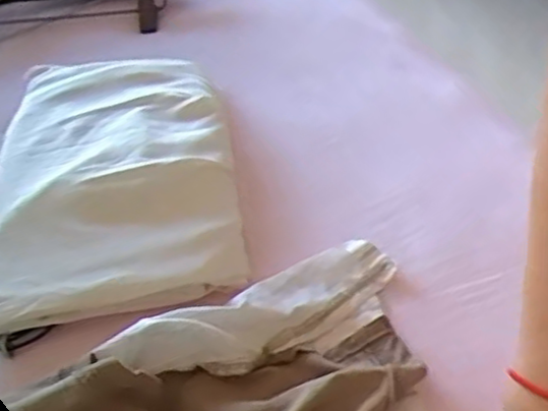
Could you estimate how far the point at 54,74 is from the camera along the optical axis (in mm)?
624

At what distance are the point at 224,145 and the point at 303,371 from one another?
187 mm

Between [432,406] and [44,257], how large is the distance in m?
0.244

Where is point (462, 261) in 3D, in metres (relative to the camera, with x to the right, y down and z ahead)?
(0.115, 0.034, 0.450)

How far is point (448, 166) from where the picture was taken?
0.527 metres

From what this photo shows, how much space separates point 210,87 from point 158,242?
0.184 metres

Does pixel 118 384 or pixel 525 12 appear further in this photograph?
pixel 525 12

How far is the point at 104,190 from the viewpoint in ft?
1.575

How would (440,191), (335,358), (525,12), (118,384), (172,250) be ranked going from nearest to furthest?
(118,384)
(335,358)
(172,250)
(440,191)
(525,12)

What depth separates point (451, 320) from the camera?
1.380 ft

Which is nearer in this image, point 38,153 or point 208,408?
point 208,408

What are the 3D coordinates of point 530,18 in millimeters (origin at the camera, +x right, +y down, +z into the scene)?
(560, -408, 1616)

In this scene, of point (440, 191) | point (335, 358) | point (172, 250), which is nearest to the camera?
point (335, 358)

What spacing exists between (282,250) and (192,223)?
6.0cm

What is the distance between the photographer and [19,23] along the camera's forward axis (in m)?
0.756

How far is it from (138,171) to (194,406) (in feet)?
0.561

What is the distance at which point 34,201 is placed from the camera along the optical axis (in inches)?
19.08

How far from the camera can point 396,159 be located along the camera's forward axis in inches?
21.54

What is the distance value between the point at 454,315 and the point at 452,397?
0.056 meters

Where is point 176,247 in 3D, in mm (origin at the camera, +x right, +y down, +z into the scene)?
(-60, 26, 451)

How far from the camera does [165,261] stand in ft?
1.453

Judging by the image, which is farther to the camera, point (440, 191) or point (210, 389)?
point (440, 191)

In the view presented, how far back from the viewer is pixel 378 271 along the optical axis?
17.65 inches
